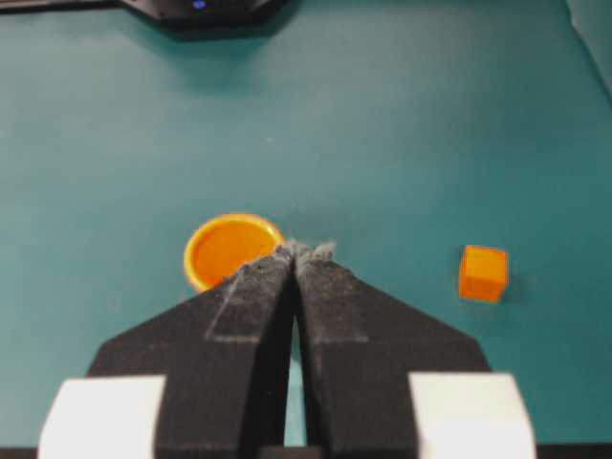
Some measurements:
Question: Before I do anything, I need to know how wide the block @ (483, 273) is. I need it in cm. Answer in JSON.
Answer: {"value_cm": 3.2}

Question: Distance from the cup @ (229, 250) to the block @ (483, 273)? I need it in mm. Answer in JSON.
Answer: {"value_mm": 166}

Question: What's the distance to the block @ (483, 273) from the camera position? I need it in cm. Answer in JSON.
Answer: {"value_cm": 40.5}

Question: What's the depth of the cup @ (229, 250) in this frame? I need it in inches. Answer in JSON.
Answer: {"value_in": 15.2}

